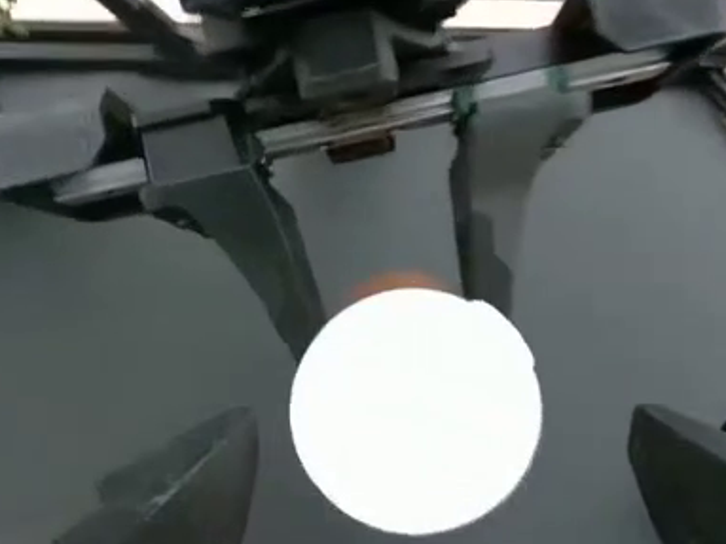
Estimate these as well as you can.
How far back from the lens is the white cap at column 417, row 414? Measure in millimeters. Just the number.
104
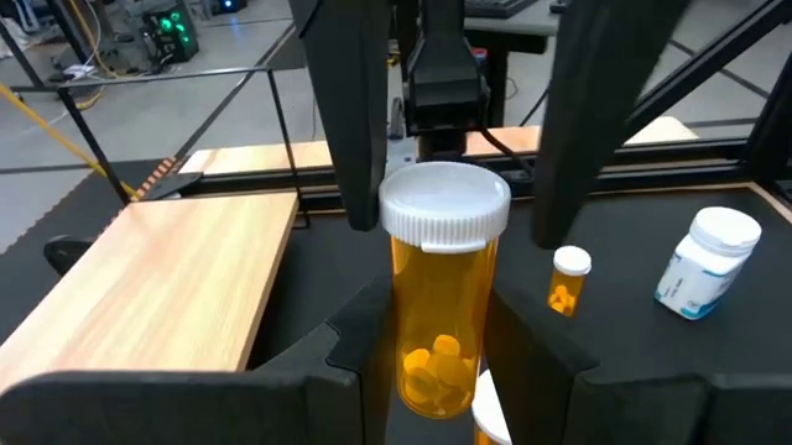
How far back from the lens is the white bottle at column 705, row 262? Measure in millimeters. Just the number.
293
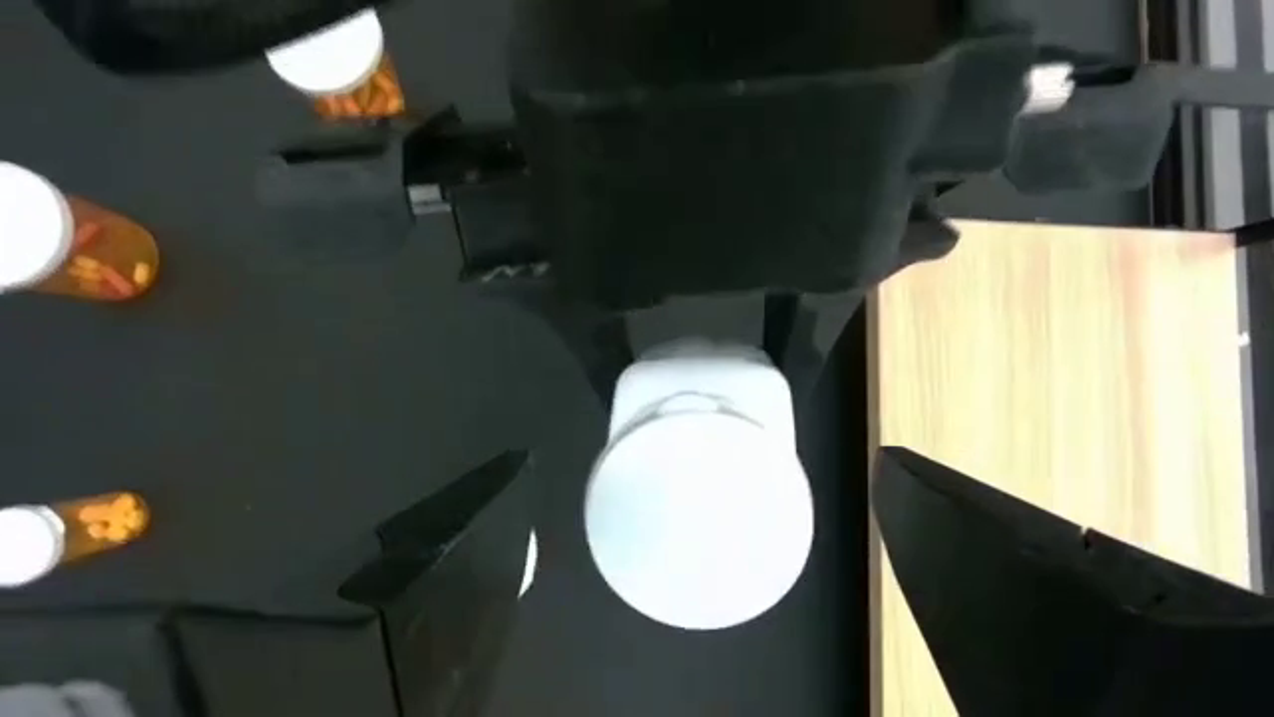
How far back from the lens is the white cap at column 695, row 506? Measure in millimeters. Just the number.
108
